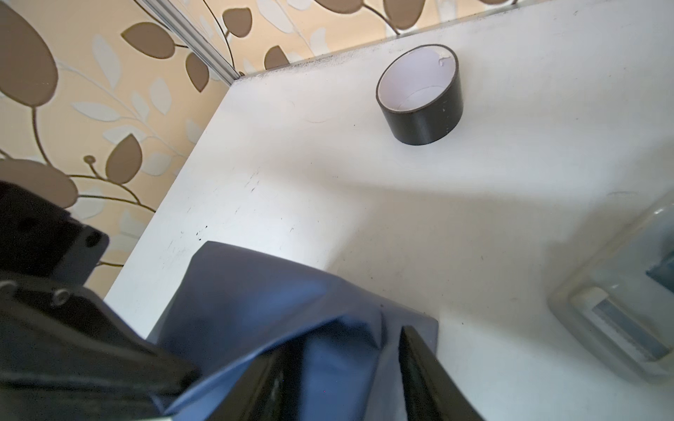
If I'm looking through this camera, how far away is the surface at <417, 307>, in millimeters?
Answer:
~200 mm
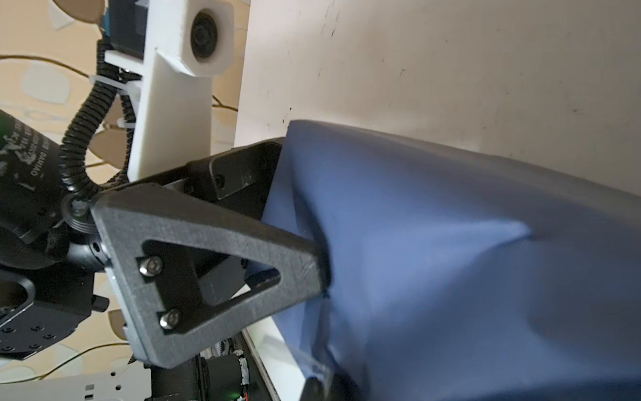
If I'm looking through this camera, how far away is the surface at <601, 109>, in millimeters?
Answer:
~148 mm
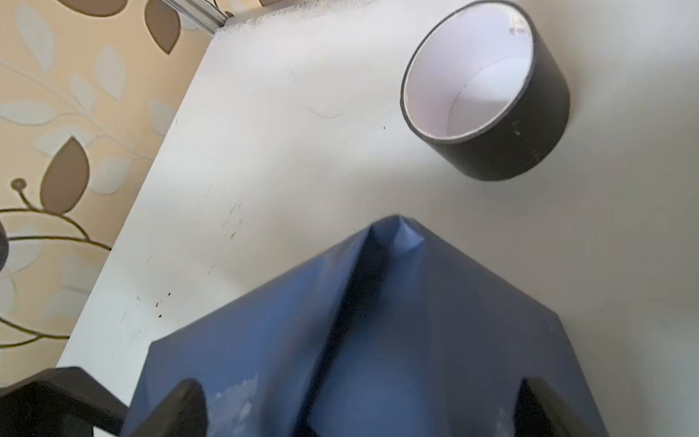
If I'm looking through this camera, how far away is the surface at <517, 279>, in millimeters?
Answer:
~220 mm
